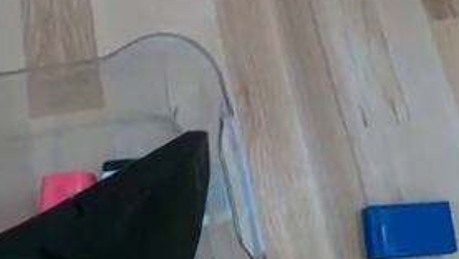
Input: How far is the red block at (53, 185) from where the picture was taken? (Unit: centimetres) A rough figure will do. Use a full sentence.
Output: The red block at (53, 185) is at a depth of 31 cm.
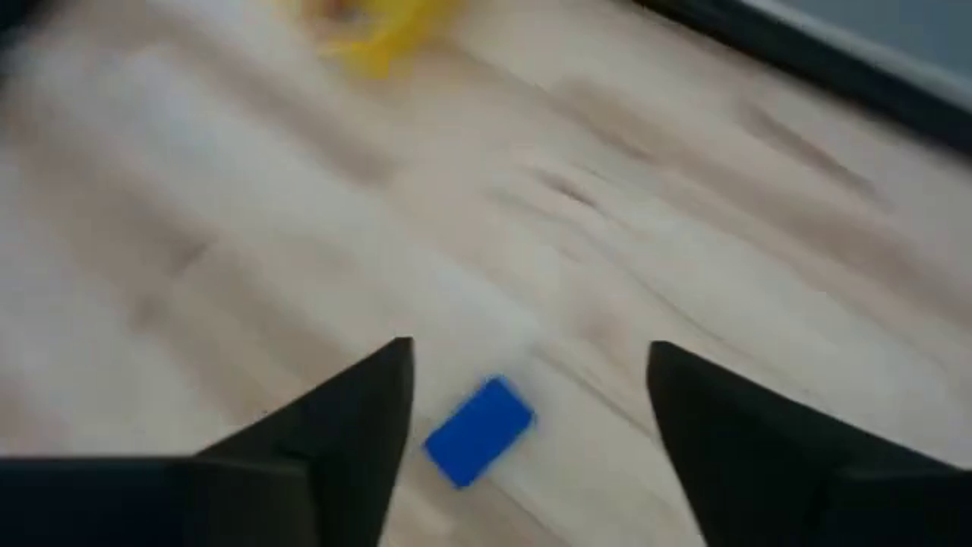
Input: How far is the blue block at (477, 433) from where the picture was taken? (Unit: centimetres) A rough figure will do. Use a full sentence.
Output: The blue block at (477, 433) is at a depth of 29 cm.
